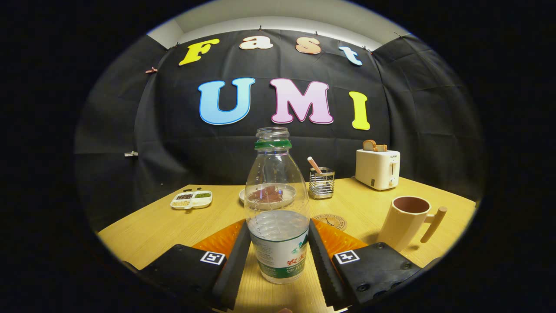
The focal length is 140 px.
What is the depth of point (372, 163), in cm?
48.5
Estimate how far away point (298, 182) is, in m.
0.11
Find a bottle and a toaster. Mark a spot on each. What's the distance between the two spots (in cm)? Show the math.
Bottle: at (276, 198), depth ≈ 10.5 cm
Toaster: at (377, 164), depth ≈ 45.7 cm
Difference across the image ≈ 36.4 cm
Depth difference = 45.7 - 10.5 = 35.2 cm
Straight-line distance = √(difference across the image² + depth difference²) = √(36.4² + 35.2²) = 50.6 cm
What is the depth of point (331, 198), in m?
0.42
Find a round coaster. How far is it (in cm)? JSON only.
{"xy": [332, 220], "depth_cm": 28.2}
